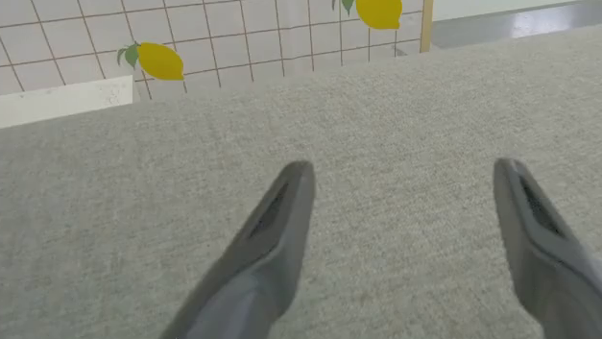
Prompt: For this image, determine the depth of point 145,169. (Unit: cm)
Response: 17.8 cm.

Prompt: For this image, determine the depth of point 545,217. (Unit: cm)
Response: 8.4 cm.

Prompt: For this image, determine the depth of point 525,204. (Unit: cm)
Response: 8.7 cm.

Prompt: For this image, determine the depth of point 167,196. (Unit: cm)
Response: 16.2 cm.

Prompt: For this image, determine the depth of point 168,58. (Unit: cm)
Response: 70.7 cm.

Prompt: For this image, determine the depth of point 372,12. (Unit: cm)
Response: 74.2 cm.

